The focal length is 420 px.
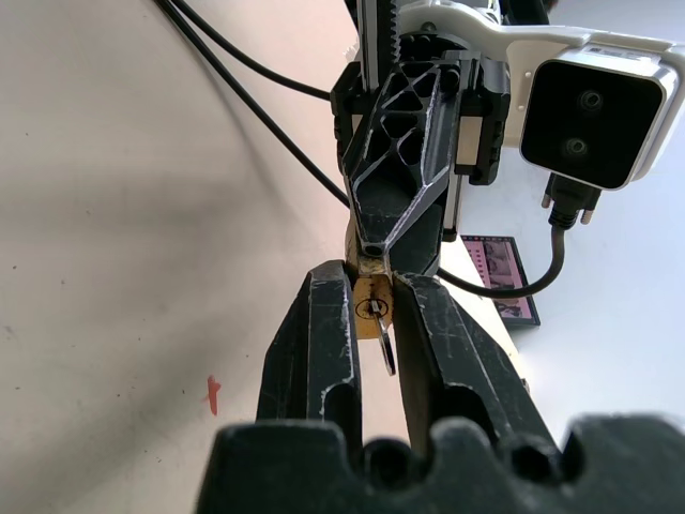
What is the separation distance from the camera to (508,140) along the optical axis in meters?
0.17

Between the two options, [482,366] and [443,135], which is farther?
[443,135]

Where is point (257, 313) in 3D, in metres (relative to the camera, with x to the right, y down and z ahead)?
(-0.044, 0.030, 0.231)

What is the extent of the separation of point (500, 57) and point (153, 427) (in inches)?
7.46

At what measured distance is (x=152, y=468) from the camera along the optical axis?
153 mm

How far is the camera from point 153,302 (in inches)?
6.96

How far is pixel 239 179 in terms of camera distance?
25.6 cm

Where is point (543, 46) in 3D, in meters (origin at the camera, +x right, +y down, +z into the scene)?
(0.072, -0.074, 0.148)

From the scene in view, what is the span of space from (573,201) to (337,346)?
14.8 cm

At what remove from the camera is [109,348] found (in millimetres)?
154

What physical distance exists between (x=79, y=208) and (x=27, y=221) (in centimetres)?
2.0

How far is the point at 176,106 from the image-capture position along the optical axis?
229mm

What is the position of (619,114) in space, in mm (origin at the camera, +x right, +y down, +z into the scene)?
(91, -47, 137)

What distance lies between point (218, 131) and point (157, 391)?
15.7 cm

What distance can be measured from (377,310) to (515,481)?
0.191ft

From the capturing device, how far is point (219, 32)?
0.897 feet

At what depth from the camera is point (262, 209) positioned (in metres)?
0.27

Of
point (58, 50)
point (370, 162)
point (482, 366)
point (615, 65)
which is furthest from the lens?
point (58, 50)

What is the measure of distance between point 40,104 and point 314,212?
0.610 feet

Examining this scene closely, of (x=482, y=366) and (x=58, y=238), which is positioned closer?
(x=482, y=366)

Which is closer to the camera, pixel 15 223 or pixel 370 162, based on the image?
pixel 370 162

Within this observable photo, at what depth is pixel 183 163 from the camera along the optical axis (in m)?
0.22

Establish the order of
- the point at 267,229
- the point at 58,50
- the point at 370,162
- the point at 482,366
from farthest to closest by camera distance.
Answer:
the point at 267,229, the point at 58,50, the point at 370,162, the point at 482,366
